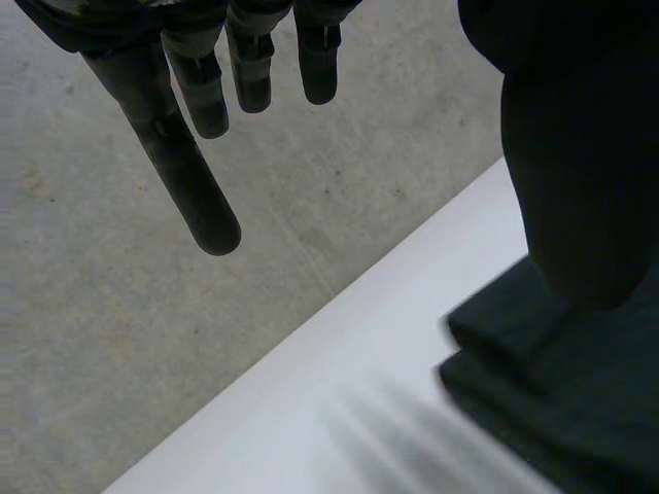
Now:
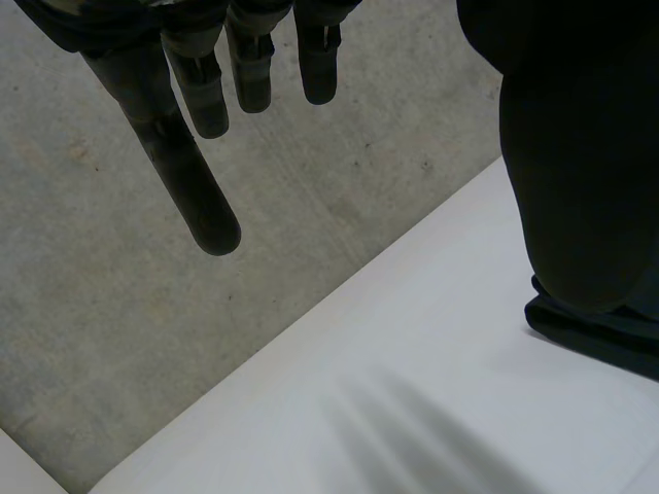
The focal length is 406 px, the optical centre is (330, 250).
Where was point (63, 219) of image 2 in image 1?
[13, 253]
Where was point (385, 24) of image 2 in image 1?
[354, 52]
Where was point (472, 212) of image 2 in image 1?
[443, 241]
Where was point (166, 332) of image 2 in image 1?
[126, 372]
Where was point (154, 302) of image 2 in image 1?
[114, 339]
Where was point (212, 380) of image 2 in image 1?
[176, 421]
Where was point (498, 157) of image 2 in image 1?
[471, 183]
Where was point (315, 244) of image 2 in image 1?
[285, 274]
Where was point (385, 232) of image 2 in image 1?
[358, 260]
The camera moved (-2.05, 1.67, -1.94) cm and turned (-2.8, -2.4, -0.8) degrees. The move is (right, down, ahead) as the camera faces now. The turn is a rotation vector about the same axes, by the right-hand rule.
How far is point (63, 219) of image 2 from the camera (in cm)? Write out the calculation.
In image 1: (13, 253)
Lens distortion: small
With the camera's turn undone = (13, 253) rotated by (2.8, 2.4, 0.8) degrees = (39, 229)
Parallax in x = 39 - 63 = -24 px
Pixels from centre = 39 - 330 = -291 px
Depth = (focal length * move right - pixels from centre * move ahead) / parallax = (406 * (-2.05) - (-291) * (-1.94)) / (-24) = (-832.3 - 564.54) / (-24) = -1396.84 / (-24) = 58.2 cm
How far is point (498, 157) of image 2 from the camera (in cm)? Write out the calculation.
In image 1: (471, 183)
Lens distortion: small
With the camera's turn undone = (471, 183) rotated by (2.8, 2.4, 0.8) degrees = (493, 163)
Parallax in y = 163 - 157 = 6 px, too small to triangulate
Depth by eye ≈ 79.2 cm
